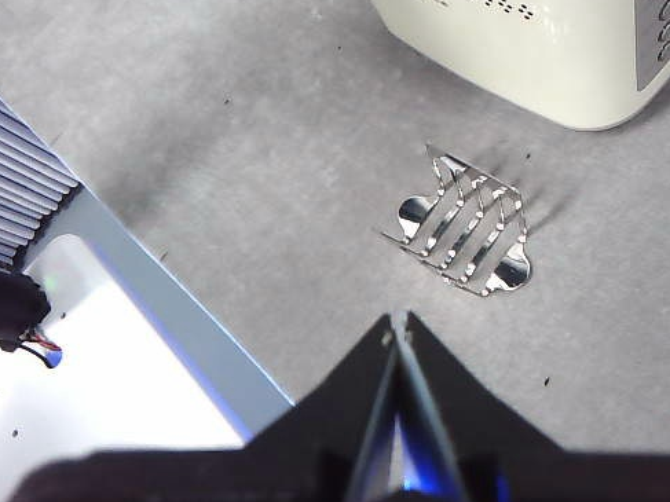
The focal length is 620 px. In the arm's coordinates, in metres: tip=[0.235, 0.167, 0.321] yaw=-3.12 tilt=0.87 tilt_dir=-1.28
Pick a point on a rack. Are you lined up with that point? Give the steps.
Rack: at (462, 227)
Going straight down, the gripper lands at: (540, 467)
Offset right in the image ≈ -0.040 m
Offset up in the image ≈ 0.166 m
Image right, in the arm's axes = (cos(yaw), sin(yaw)) = (cos(-3.12), sin(-3.12)) = (-1.000, -0.022)
Image up, in the arm's axes = (-sin(yaw), cos(yaw)) = (0.022, -1.000)
Move = offset right · image right + offset up · image up = -0.040 · (-1.000, -0.022) + 0.166 · (0.022, -1.000) = (0.044, -0.165) m
New position = tip + move = (0.235, 0.167) + (0.044, -0.165) = (0.279, 0.002) m
Length of the move = √(0.044² + (-0.165)²) = 0.171 m
Lined up (within 0.02 m)? 0.171 ≥ 0.02, so no
